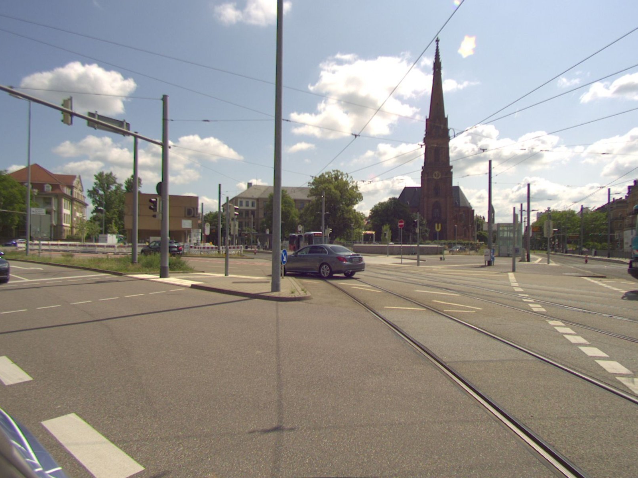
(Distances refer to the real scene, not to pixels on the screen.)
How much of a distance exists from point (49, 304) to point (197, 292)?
144 inches

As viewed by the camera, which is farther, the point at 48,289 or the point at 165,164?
the point at 165,164

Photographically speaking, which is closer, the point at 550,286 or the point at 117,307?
the point at 117,307

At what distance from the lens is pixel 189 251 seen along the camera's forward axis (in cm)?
3258

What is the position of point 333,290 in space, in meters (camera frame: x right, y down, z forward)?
(0.48, 1.60, 12.52)

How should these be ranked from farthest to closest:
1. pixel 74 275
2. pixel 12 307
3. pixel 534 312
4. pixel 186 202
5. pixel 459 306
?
pixel 186 202
pixel 74 275
pixel 12 307
pixel 459 306
pixel 534 312

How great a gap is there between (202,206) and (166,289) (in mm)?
49154

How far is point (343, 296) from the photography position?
11.1m

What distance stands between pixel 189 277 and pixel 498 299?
13.2 meters

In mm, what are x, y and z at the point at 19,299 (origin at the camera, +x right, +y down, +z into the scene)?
(-8107, 1597, 11195)

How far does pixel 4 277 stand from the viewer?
47.9 ft

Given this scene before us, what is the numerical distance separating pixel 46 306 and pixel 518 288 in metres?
14.0

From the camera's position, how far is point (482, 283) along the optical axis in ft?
50.0

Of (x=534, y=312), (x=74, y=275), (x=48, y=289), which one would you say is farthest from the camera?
(x=74, y=275)

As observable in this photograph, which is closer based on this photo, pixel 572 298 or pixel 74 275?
pixel 572 298

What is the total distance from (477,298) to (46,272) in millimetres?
20379

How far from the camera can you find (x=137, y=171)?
21995mm

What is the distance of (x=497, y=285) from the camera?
1465cm

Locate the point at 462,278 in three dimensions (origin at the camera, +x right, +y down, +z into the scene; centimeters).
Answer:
(651, 174, 1769)

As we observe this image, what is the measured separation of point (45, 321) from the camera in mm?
8135

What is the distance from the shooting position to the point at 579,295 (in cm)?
1147

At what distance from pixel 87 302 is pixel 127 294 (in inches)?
60.0

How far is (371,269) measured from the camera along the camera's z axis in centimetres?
1589
